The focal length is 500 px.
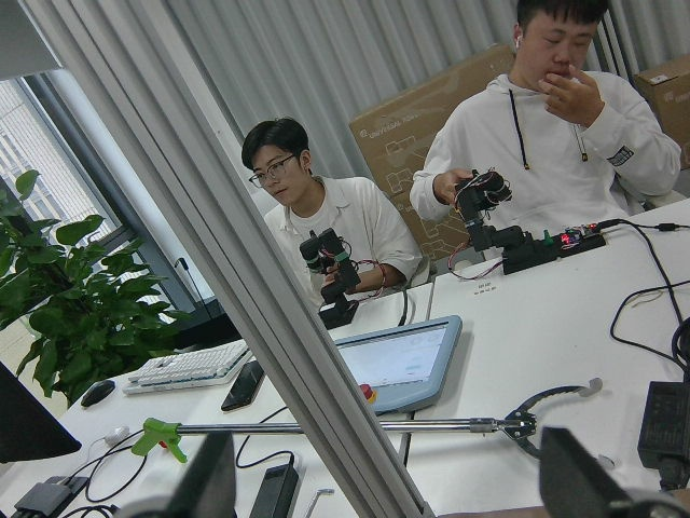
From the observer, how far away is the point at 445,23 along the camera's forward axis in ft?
9.639

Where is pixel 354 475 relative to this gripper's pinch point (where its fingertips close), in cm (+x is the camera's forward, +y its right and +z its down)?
(31.1, -0.5, 14.6)

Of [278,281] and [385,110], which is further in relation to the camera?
[385,110]

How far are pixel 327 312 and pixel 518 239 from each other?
46.4 centimetres

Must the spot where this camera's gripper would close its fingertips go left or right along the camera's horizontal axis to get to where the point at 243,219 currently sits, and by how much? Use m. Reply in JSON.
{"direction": "left", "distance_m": 0.090}

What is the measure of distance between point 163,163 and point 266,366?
18.7cm

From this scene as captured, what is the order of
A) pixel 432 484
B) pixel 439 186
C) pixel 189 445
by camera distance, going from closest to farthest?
pixel 432 484 < pixel 189 445 < pixel 439 186

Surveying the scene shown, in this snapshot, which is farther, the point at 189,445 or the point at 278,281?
the point at 189,445

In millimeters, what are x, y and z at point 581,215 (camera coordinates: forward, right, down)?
(1239, 579, -108)

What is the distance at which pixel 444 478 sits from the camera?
65.6 centimetres

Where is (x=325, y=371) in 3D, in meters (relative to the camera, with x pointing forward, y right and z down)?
(0.422, -0.019, 0.095)

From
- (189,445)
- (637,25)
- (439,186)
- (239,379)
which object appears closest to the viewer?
(189,445)

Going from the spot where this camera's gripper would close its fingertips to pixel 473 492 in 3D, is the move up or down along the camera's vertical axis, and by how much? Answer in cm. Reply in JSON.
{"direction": "down", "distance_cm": 23.1}

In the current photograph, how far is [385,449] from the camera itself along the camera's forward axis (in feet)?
1.522

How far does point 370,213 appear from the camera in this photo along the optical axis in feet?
4.901

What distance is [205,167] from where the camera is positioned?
1.186ft

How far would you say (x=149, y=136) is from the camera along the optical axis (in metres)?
0.358

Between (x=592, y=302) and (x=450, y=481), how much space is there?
392 mm

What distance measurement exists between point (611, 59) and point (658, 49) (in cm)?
24.1

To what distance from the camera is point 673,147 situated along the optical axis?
1157mm

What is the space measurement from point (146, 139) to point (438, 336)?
65.4 centimetres

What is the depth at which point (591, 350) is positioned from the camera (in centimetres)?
73.6

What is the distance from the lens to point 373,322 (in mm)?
1118

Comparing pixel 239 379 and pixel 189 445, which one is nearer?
pixel 189 445

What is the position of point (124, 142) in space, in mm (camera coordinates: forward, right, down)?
(370, -164, -86)

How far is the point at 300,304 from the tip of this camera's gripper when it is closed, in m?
0.255

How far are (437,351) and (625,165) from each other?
2.170 ft
